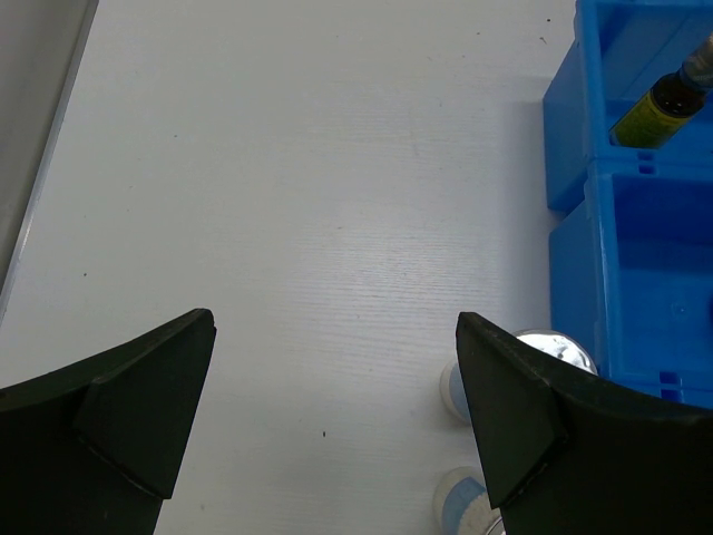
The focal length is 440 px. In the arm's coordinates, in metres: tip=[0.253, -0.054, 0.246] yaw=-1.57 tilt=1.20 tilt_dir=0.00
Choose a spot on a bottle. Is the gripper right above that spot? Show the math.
Bottle: at (674, 99)
Spot straight below the gripper: (340, 378)
Error right in the image: about 0.242 m
Error up in the image: about 0.189 m
Image right, in the arm's axes = (cos(yaw), sin(yaw)) = (cos(-1.57), sin(-1.57)) = (0.001, -1.000)
Image up, in the arm's axes = (-sin(yaw), cos(yaw)) = (1.000, 0.001)
Move = error right * image right + error up * image up = 0.242 * (0.001, -1.000) + 0.189 * (1.000, 0.001) = (0.189, -0.242) m
New position = tip + move = (0.253, -0.054) + (0.189, -0.242) = (0.442, -0.296) m
Length of the move = sqrt(0.189^2 + (-0.242)^2) = 0.307 m
Lined up (within 0.02 m)? 0.307 >= 0.02, so no
